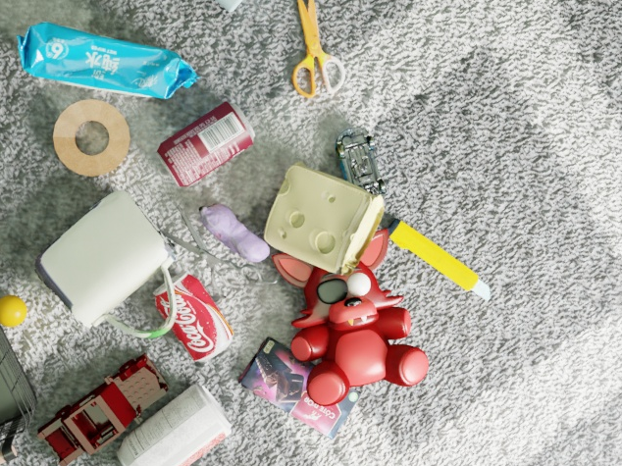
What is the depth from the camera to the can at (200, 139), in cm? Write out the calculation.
Opposite edges: (168, 169), (245, 118)
Real span across the line of sight ≈ 11.4 cm
Span in pixels = √((245 − 168)² + (169 − 118)²) = 92 px
Focal length ≈ 900 px
Depth = focal length × real span ÷ span in pixels = 900 × 11.4 ÷ 92 = 111.5 cm
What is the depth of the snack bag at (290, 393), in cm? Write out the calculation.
Opposite edges: (252, 358), (346, 418)
Real span across the line of sight ≈ 14.7 cm
Span in pixels = √((346 − 252)² + (418 − 358)²) = 112 px
Depth = focal length × real span ÷ span in pixels = 900 × 14.7 ÷ 112 = 118.1 cm
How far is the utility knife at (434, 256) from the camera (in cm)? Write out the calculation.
Opposite edges: (390, 226), (491, 292)
Real span across the line of sight ≈ 15.8 cm
Span in pixels = √((491 − 390)² + (292 − 226)²) = 121 px
Depth = focal length × real span ÷ span in pixels = 900 × 15.8 ÷ 121 = 117.5 cm
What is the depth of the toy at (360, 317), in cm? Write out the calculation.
Opposite edges: (375, 231), (411, 385)
Real span across the line of sight ≈ 19.9 cm
Span in pixels = √((411 − 375)² + (385 − 231)²) = 158 px
Depth = focal length × real span ÷ span in pixels = 900 × 19.9 ÷ 158 = 113.4 cm
